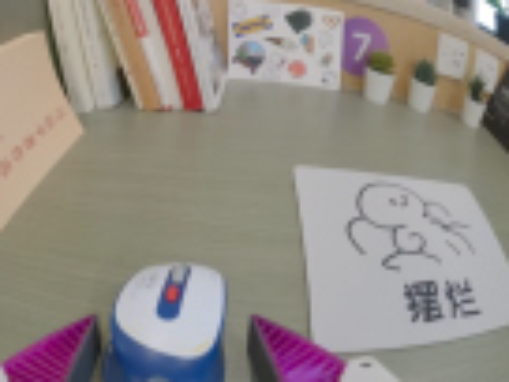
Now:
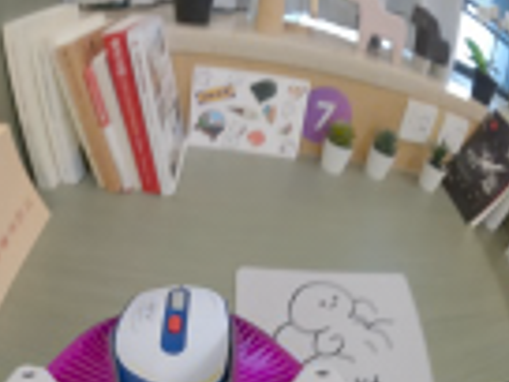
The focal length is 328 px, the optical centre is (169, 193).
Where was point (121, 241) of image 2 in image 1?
[162, 147]
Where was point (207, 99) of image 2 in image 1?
[244, 31]
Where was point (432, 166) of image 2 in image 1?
[472, 100]
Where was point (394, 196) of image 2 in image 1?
[441, 126]
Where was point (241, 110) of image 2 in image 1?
[279, 40]
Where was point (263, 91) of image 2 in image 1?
[299, 21]
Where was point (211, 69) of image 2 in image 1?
[245, 1]
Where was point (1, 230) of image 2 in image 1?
[28, 129]
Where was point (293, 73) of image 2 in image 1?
[326, 3]
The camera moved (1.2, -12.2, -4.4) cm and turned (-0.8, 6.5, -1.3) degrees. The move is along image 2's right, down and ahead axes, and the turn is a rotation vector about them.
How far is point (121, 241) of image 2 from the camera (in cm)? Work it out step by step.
Match in image 1: (162, 147)
Lens distortion: small
Corrected for the turn = (162, 147) rotated by (0.8, -6.5, 1.3) degrees = (126, 141)
Disparity in y = 141 − 241 = -100 px
Pixels from centre = 141 − 193 = -52 px
Depth = (focal length × move down − pixels from centre × move ahead) / disparity = (328 × (-12.2) − (-52) × (-4.4)) / (-100) = (-4001.6 − 228.8) / (-100) = -4230.4 / (-100) = 42.3 cm
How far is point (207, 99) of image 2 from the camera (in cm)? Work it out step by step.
Match in image 1: (244, 31)
Lens distortion: too large to triangulate
Estimated depth ≈ 56.6 cm
